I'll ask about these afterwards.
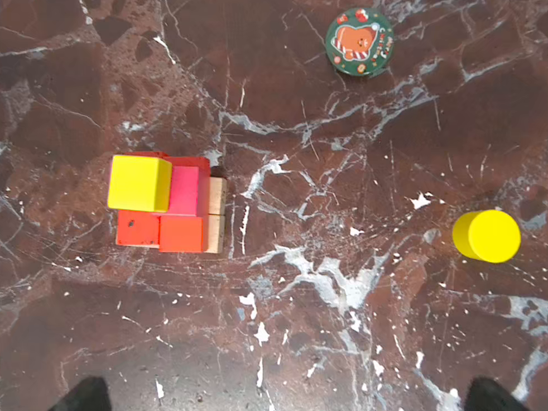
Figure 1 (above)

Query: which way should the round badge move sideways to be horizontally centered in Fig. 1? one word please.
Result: left
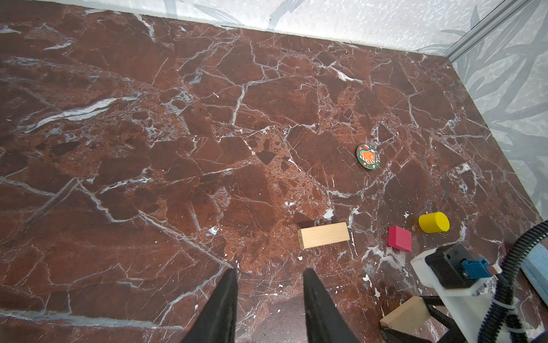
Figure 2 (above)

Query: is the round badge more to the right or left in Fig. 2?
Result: right
